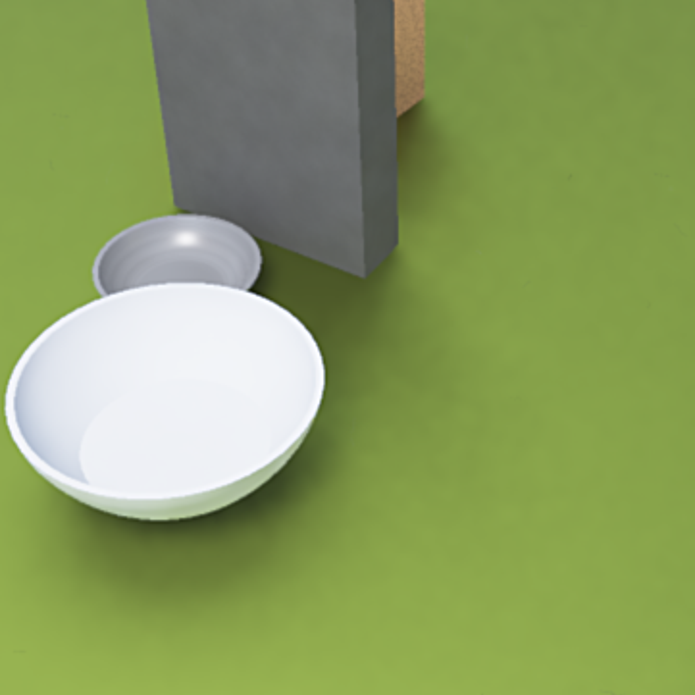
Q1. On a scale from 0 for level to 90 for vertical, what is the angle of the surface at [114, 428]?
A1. 0°

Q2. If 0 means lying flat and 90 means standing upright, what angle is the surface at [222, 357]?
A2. 51°

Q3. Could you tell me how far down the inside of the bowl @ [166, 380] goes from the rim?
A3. 4.5 cm

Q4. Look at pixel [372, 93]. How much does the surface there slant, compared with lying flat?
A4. 90°

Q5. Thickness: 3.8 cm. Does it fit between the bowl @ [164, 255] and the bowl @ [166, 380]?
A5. no

